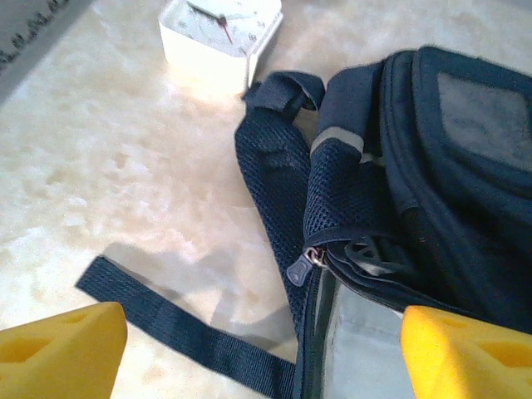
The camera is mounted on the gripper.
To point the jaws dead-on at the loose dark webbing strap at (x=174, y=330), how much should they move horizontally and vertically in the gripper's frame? left by 5.8 cm; down by 9.8 cm
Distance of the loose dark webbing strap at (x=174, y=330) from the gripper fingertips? 14.3 cm
